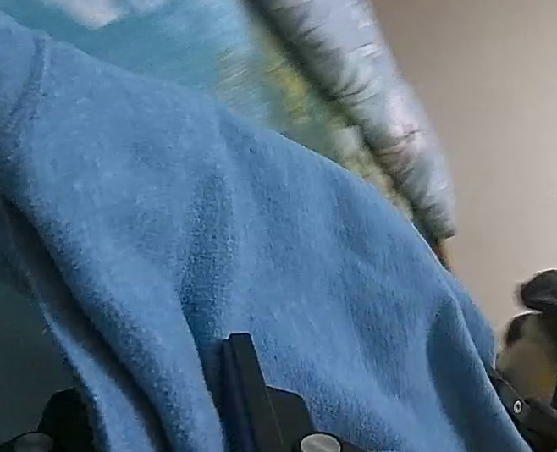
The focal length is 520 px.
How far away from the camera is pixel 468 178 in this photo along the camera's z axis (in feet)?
8.028

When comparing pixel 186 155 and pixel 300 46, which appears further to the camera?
pixel 300 46

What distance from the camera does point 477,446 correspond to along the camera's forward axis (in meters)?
0.176

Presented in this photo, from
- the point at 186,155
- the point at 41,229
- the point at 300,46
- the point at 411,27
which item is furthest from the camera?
the point at 411,27

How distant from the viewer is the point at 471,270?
7.443 feet

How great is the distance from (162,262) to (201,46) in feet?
1.138

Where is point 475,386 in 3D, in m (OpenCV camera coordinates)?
(0.072, 0.056, 0.170)

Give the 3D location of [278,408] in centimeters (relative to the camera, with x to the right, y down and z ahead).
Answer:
(0.1, 3.5, 9.6)

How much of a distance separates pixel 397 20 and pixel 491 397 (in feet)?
10.701

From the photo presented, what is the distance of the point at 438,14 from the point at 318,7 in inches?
103.75

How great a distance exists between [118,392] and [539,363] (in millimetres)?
486

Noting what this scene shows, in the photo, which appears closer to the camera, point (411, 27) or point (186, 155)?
point (186, 155)

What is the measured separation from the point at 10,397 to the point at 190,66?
296 mm

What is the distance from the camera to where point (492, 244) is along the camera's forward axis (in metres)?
2.263

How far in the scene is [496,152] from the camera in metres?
2.414

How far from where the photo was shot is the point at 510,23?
2.629 meters

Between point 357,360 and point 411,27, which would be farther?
point 411,27

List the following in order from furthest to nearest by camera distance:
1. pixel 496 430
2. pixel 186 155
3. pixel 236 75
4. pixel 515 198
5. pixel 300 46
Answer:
pixel 515 198 > pixel 300 46 > pixel 236 75 > pixel 496 430 > pixel 186 155

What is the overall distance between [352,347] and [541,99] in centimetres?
270.0

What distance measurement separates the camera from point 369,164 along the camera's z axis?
82.4cm

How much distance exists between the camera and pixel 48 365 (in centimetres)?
17.7

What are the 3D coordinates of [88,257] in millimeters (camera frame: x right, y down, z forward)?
(-35, 6, 91)

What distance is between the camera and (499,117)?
8.115 ft
